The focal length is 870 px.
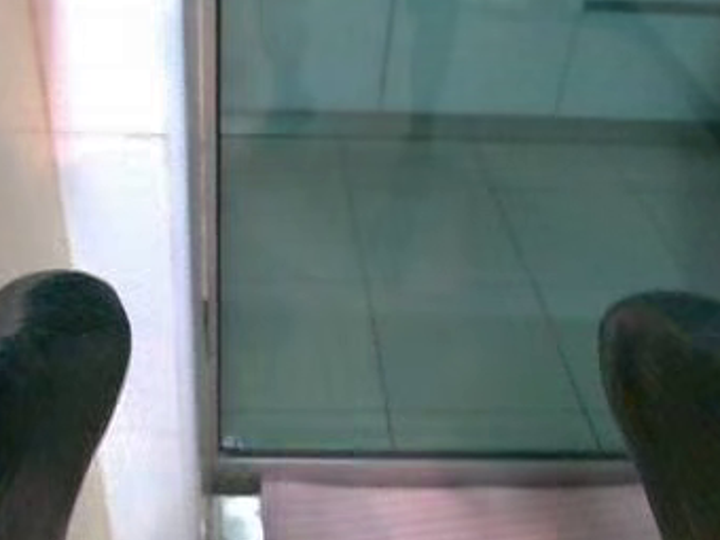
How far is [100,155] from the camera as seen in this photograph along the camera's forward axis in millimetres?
527

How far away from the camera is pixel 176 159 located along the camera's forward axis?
1.751 feet

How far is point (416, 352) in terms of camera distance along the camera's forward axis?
0.945 m

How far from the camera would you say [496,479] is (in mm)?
966

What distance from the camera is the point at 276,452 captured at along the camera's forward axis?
0.959 meters

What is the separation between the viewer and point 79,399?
8.6 centimetres

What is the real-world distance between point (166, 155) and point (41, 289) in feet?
1.498

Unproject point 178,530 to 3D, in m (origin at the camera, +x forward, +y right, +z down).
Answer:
(0.789, -0.167, 0.240)

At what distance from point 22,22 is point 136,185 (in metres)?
0.126

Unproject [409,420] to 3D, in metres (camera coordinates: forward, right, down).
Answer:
(0.987, 0.054, 0.170)

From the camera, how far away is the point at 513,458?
0.971m

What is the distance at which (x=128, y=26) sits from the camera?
1.568 feet

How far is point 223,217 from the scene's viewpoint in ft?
2.575

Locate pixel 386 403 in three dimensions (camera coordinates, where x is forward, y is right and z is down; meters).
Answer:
(0.988, 0.028, 0.151)
